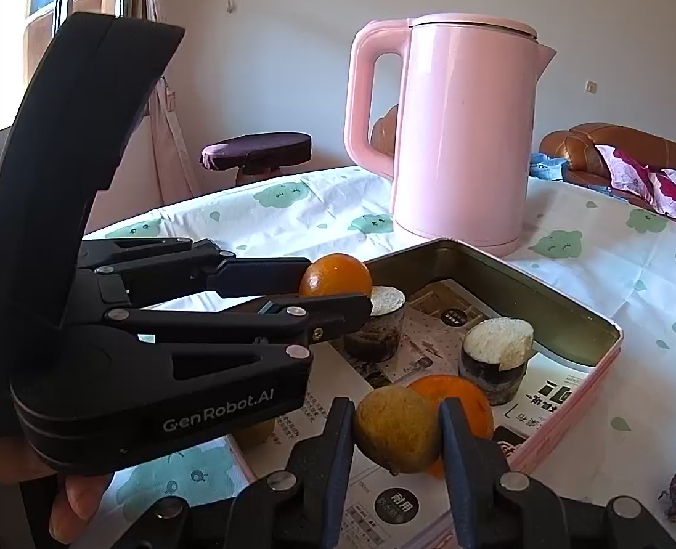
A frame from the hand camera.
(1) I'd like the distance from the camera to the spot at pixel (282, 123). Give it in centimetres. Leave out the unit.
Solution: 226.8
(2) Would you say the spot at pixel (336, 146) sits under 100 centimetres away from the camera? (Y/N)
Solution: N.
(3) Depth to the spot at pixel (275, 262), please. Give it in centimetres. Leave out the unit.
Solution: 18.2
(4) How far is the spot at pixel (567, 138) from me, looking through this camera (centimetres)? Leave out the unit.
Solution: 204.9
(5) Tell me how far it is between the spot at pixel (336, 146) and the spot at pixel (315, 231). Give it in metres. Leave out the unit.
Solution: 2.104
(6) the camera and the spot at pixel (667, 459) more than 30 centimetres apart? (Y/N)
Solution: N.
